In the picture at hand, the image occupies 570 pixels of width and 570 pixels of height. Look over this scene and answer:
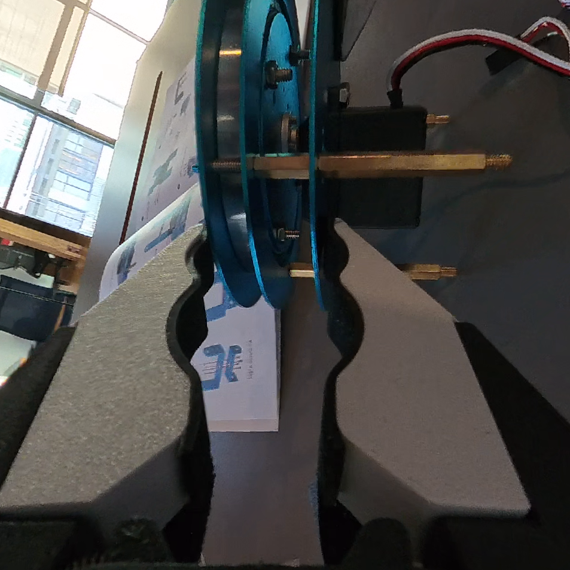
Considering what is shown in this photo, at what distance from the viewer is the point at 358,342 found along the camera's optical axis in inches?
3.63

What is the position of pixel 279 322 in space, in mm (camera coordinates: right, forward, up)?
(-4, 260, -19)

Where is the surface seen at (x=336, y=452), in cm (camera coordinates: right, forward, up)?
(0.8, 7.3, -2.5)

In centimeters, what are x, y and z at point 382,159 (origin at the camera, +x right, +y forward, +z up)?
(2.5, 12.2, 3.2)

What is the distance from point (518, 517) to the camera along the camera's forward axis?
0.064m

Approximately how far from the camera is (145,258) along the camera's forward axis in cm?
40.6

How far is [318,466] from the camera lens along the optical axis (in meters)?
0.213

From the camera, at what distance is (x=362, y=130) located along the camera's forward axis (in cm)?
15.6

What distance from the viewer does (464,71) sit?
0.206m

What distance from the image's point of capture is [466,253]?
7.15 inches

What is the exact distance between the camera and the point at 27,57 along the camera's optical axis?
3.784m

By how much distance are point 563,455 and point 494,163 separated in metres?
0.075

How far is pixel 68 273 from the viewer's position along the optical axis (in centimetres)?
429.7
